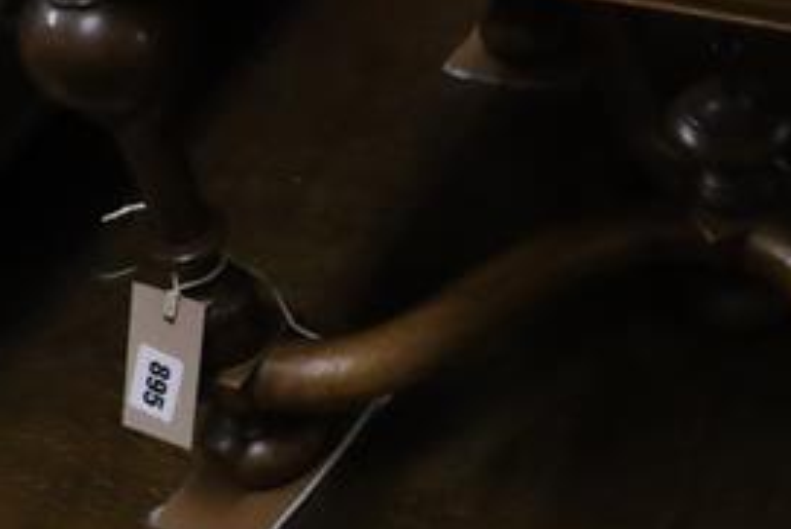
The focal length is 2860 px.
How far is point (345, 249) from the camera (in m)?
1.216
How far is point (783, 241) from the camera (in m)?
1.084
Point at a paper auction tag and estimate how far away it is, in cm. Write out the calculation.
Location: (161, 363)
Endpoints: (161, 287), (164, 442)
Span in pixels = √((164 − 161)² + (442 − 287)²) = 155 px
True span ≈ 5.6 cm
Depth = focal length × true span / span in pixels = 2860 × 5.6 / 155 = 103.3 cm
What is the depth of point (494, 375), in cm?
114.4
